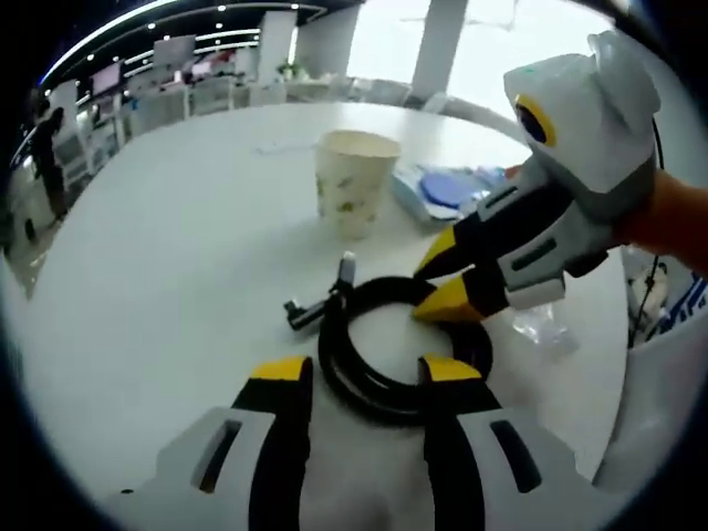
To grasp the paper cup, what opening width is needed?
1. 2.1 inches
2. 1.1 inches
1.
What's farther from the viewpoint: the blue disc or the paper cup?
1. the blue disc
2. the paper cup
1.
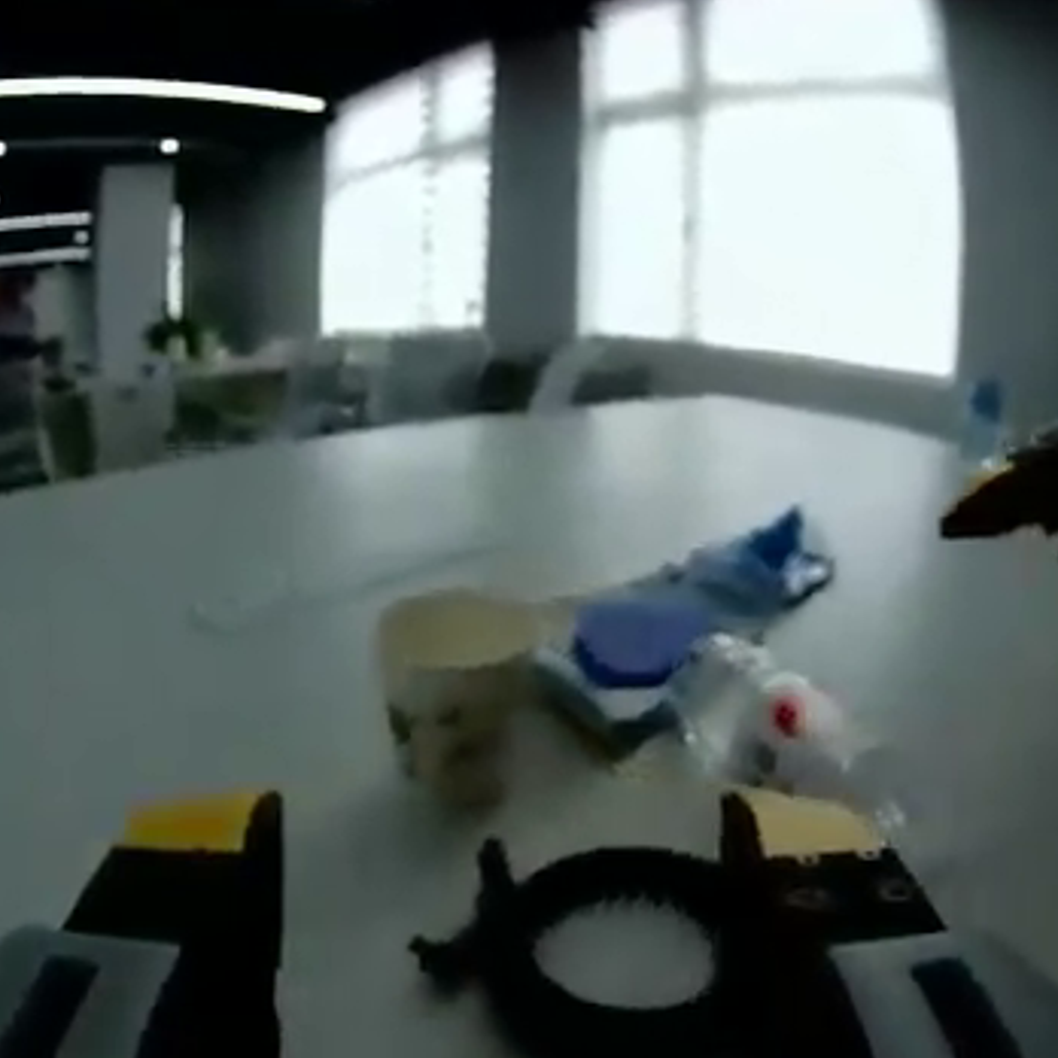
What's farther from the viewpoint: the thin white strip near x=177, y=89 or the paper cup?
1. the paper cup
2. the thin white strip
2.
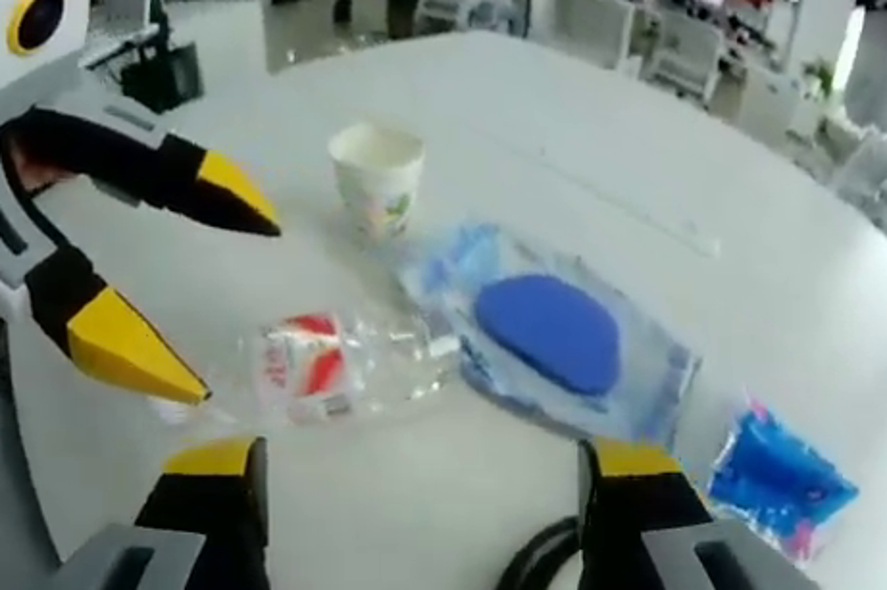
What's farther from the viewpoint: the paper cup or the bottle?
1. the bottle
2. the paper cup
2.
